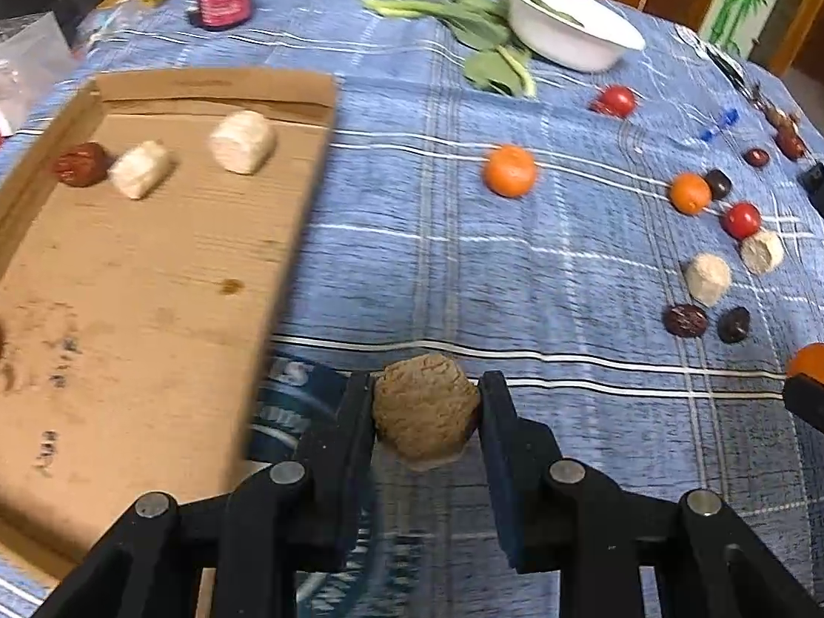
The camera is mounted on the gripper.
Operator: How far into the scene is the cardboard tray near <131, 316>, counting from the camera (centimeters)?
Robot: 19.2 centimeters
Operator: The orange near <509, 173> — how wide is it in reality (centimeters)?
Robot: 3.1 centimeters
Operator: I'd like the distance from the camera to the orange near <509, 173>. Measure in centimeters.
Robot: 26.1 centimeters
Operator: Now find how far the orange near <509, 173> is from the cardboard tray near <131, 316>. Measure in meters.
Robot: 0.223 meters
